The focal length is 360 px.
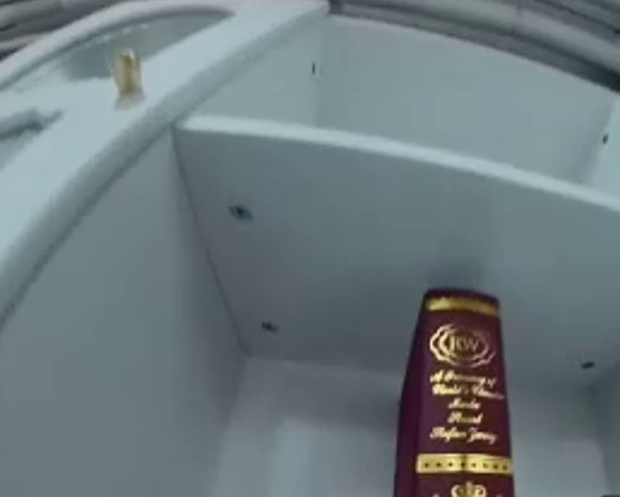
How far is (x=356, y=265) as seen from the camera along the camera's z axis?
25.1 cm

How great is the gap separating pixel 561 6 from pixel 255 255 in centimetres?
112.9

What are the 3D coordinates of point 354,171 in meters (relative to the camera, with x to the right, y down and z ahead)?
(0.023, -0.042, 0.204)

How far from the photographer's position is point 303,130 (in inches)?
8.19

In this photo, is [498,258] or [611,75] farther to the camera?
[611,75]

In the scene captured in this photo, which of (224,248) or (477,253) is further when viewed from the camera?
(224,248)

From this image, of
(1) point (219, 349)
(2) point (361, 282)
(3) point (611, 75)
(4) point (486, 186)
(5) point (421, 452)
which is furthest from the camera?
(3) point (611, 75)

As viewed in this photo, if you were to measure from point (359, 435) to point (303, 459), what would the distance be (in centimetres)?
5.3

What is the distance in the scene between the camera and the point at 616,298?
20.1 cm

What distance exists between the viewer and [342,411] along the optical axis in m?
0.323

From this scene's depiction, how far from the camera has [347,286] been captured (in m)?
0.268

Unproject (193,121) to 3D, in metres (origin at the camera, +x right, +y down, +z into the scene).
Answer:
(-0.068, -0.071, 0.221)

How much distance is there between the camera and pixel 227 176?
0.230 meters

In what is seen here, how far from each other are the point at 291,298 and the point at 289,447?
0.441 ft

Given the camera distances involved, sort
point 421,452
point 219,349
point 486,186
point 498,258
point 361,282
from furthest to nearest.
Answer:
point 219,349 → point 361,282 → point 498,258 → point 486,186 → point 421,452

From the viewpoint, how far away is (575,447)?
0.250 m

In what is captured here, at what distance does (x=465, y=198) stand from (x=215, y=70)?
180 millimetres

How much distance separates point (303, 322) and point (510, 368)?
197 mm

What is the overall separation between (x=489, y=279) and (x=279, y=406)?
0.227m

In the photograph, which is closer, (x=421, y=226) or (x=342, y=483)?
(x=421, y=226)

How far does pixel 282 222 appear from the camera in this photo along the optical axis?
24.3cm

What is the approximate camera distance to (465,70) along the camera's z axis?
40.9cm

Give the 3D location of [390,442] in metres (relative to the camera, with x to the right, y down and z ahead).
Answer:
(0.061, 0.174, 0.294)
